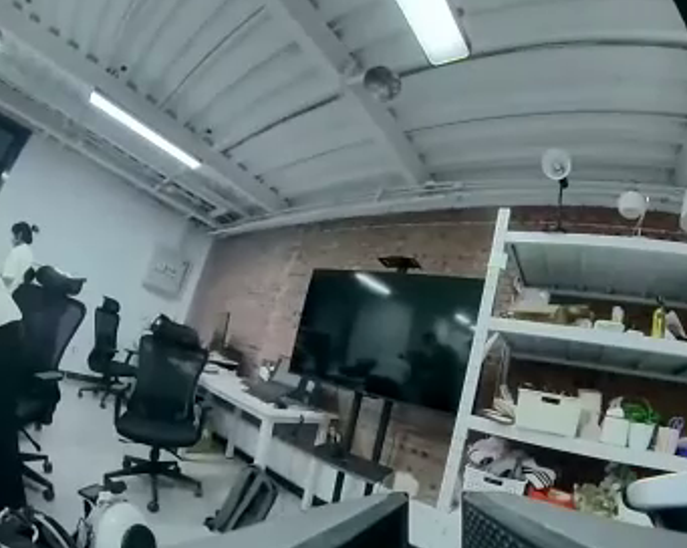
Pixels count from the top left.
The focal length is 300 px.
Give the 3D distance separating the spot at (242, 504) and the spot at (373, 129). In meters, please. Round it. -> 2.48 meters
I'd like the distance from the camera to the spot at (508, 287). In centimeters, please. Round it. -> 164 centimeters
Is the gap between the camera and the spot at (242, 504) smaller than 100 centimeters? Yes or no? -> No
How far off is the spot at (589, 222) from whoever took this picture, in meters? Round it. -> 1.60 meters
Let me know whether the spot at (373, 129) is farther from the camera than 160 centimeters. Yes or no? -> Yes
